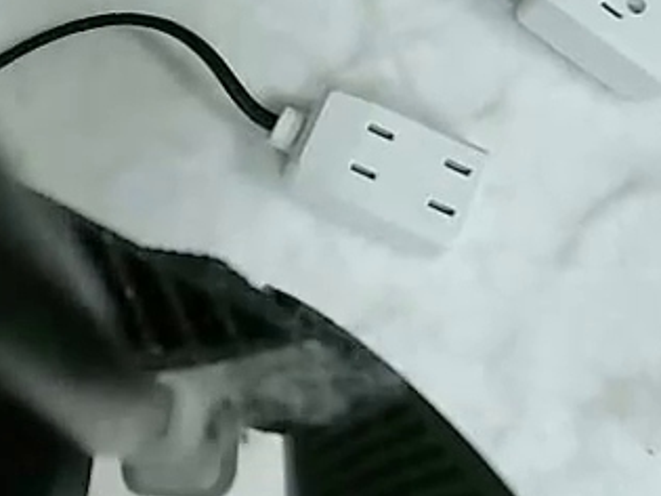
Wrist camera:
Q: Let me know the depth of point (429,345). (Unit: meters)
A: 0.265 meters.
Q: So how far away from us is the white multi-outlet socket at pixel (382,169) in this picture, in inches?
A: 10.2 inches.
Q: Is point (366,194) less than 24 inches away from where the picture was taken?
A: Yes.
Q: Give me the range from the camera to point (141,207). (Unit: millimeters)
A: 254 millimeters.
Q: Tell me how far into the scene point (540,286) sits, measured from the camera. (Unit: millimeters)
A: 276 millimeters.
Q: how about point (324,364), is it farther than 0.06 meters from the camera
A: Yes.
